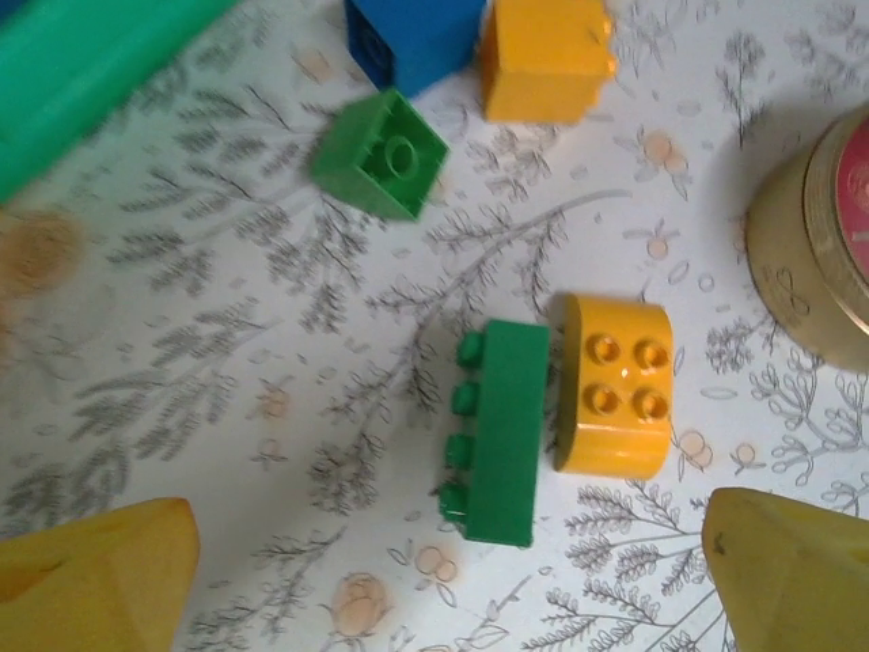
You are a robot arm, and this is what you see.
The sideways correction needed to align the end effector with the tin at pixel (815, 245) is 0.123 m right.
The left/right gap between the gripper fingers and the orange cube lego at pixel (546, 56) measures 0.034 m right.
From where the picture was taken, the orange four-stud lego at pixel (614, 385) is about 0.169 m away.
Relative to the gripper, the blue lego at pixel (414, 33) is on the left.
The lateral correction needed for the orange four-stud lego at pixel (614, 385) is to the right.
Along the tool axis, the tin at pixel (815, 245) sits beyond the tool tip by 0.100 m.
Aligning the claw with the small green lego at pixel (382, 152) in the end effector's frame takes 0.021 m left and 0.047 m up.
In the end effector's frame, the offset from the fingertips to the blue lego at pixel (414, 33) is 0.010 m left, 0.083 m up and 0.132 m forward.
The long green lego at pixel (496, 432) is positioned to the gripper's right.
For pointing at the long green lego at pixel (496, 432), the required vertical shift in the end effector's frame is down.
